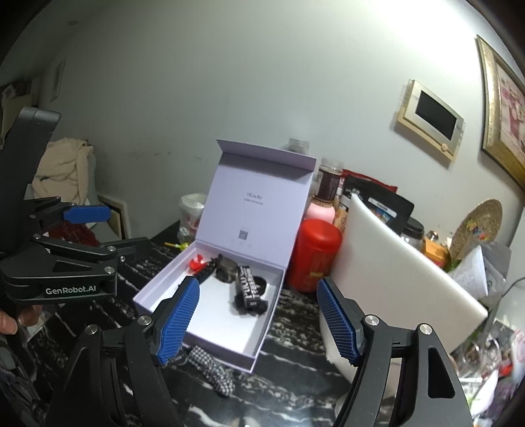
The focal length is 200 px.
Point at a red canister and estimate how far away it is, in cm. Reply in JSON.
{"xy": [318, 242], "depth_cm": 38.9}
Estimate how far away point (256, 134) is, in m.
0.567
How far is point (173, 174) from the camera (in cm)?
71.6
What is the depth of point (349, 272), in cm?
31.4
